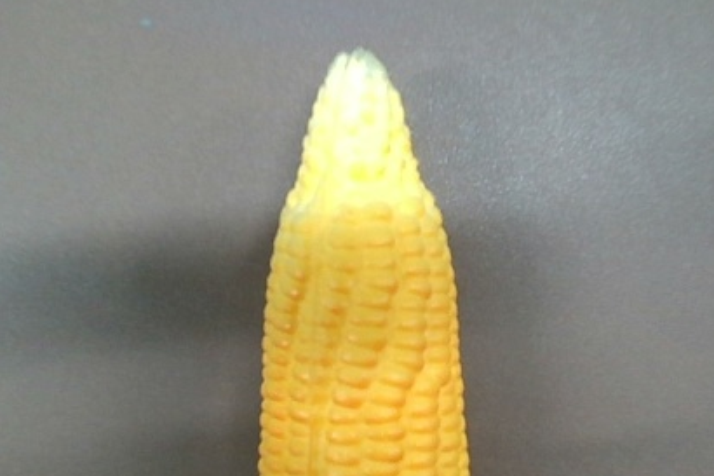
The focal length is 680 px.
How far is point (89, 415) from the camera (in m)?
0.170
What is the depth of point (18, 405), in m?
0.168
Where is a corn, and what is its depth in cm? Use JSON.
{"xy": [364, 469], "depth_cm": 13.8}
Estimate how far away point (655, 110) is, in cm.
16.2
